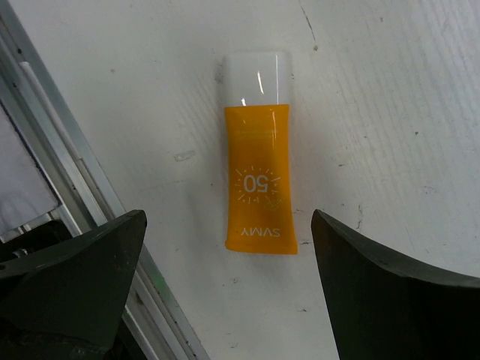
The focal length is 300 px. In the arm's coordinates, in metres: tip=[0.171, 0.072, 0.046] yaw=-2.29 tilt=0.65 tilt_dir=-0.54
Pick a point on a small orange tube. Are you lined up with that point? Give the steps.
Small orange tube: pixel (259, 172)
Where the gripper would land, going straight down: (235, 202)
Offset right in the picture ≈ 0.015 m
Offset up in the picture ≈ 0.020 m
Picture right, in the arm's axes = (cos(yaw), sin(yaw)) = (cos(-2.29), sin(-2.29)) = (-0.659, -0.752)
Picture up, in the arm's axes = (-sin(yaw), cos(yaw)) = (0.752, -0.659)
Move = offset right * picture right + offset up * picture up = 0.015 * (-0.659, -0.752) + 0.020 * (0.752, -0.659) = (0.005, -0.024) m
Target = tip + move = (0.171, 0.072) + (0.005, -0.024) = (0.176, 0.048) m
Length of the move = sqrt(0.005^2 + (-0.024)^2) = 0.025 m
Lined up (within 0.02 m)? 0.025 >= 0.02, so no
